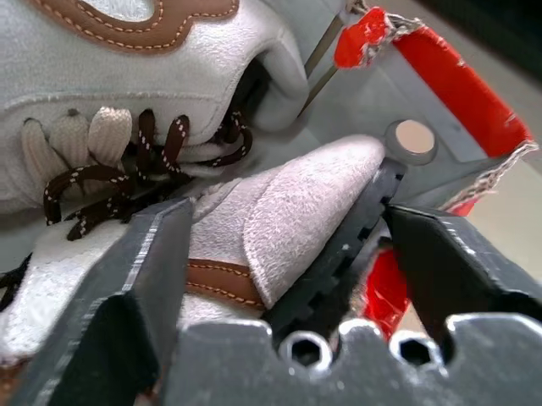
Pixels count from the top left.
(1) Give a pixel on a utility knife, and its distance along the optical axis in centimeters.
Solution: No utility knife in this image
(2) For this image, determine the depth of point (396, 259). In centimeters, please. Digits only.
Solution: 10.3
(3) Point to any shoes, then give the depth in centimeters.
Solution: (127, 101), 10.0 centimeters
